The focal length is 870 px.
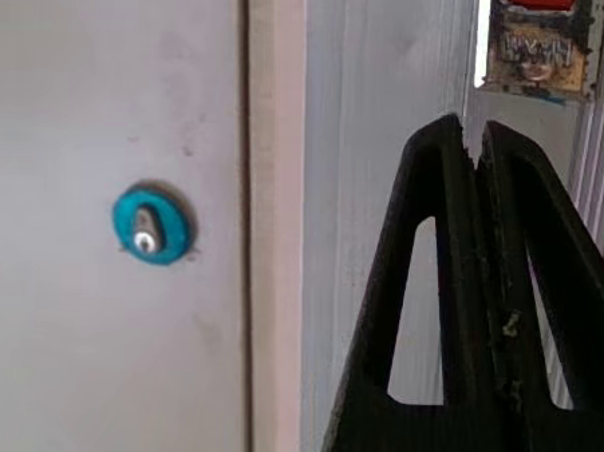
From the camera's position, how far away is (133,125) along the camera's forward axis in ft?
1.652

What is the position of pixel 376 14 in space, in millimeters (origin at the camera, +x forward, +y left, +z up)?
(181, -16, 44)

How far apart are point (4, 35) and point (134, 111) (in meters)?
0.089

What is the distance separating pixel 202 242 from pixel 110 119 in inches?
3.42

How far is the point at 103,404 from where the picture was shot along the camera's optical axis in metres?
0.613

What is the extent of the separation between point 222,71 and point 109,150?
3.78 inches

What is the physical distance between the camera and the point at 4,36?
0.515 metres

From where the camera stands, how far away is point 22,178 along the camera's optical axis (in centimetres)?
55.6

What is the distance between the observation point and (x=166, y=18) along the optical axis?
1.521ft

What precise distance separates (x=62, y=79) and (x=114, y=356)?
0.608ft

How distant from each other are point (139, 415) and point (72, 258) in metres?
0.117

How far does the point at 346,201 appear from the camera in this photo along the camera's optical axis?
199 millimetres

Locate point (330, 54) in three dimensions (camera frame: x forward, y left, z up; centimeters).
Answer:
(18.8, -0.7, 3.7)

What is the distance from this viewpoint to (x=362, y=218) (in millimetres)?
198

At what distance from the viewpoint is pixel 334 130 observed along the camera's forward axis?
0.638 feet

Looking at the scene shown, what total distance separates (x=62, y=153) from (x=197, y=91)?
0.106 metres

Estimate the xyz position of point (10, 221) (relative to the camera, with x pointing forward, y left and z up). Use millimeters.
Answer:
(575, 179, 4)

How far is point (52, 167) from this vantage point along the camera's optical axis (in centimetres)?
54.1
